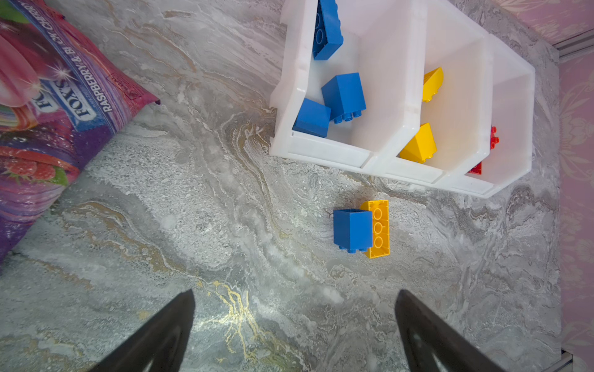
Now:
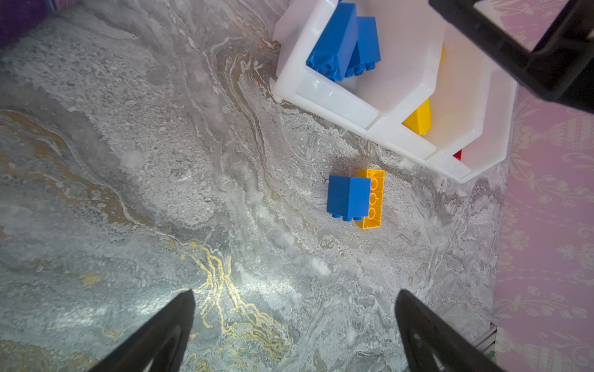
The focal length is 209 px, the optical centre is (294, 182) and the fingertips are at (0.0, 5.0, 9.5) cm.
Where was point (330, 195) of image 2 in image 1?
[335, 228]
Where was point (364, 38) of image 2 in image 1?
[349, 93]
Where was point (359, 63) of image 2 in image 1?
[344, 113]
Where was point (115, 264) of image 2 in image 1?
[159, 302]
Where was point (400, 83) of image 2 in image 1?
[386, 125]
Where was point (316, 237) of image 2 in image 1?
[325, 268]
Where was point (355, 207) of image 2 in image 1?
[357, 240]
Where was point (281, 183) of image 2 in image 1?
[288, 223]
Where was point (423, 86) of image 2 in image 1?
[406, 127]
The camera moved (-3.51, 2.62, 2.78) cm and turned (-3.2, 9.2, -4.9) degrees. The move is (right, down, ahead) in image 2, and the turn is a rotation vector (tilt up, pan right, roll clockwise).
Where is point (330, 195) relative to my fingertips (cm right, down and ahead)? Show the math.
In image 1: (335, 228)
Lens distortion: small
With the camera's turn undone = (335, 228) rotated by (3.2, -9.2, 4.9) degrees = (297, 217)
Parallax in x = 297 - 330 = -33 px
Pixels from centre = 297 - 294 = 3 px
Depth = (focal length × move right - pixels from centre × move ahead) / parallax = (209 × (-3.51) - 3 × 2.78) / (-33) = (-733.59 - 8.34) / (-33) = -741.93 / (-33) = 22.5 cm
Right of the camera = (x - centre x) × depth / focal length = (330 - 294) × 22.5 / 209 = 3.9 cm
Down from the camera = (y - centre y) × depth / focal length = (195 - 182) × 22.5 / 209 = 1.4 cm
Offset = (right, down, depth) - fingertips = (3.9, 1.4, 22.5) - (0.0, 5.0, 9.5) = (3.9, -3.6, 13.0) cm
Would closing now pinch that exact spot? no
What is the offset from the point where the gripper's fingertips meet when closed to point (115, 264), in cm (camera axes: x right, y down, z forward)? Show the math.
In image 1: (159, 302)
Lens distortion: small, but non-square pixels can throw off triangulation
Depth ≈ 13.8 cm
Right of the camera ≈ -11.9 cm
Down from the camera ≈ 5.1 cm
Offset = (right, down, depth) - fingertips = (-11.9, 5.1, 13.8) - (0.0, 5.0, 9.5) = (-11.9, 0.1, 4.3) cm
Would closing now pinch that exact spot? no
